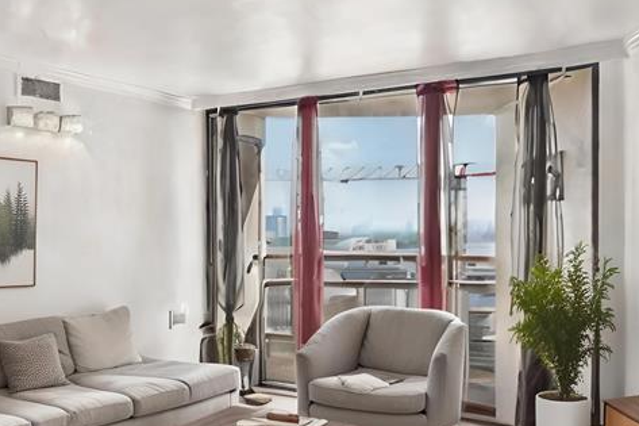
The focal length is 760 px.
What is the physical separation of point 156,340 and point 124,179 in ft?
4.65

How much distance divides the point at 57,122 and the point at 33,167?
36 centimetres

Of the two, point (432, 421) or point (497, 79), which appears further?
point (497, 79)

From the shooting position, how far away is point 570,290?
17.2 ft

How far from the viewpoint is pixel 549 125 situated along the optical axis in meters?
5.71

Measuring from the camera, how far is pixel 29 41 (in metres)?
4.54

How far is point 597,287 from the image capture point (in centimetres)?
524

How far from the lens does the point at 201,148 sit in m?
6.98

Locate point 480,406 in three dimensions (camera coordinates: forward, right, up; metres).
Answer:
(6.12, 1.21, -1.50)

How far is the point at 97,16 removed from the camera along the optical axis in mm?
4096

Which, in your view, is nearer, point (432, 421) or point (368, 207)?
point (432, 421)

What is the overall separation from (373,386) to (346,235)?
1994mm

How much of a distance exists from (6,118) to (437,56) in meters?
3.02

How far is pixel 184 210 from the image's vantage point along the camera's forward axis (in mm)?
6729

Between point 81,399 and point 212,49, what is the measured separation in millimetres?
2402

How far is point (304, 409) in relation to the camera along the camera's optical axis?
203 inches

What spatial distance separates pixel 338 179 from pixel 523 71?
5.68 feet

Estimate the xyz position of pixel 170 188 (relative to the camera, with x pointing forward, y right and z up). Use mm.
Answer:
(6563, -1312, 214)

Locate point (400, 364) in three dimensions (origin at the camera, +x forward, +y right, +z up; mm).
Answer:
(5528, 550, -1075)

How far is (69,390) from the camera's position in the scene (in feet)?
14.6
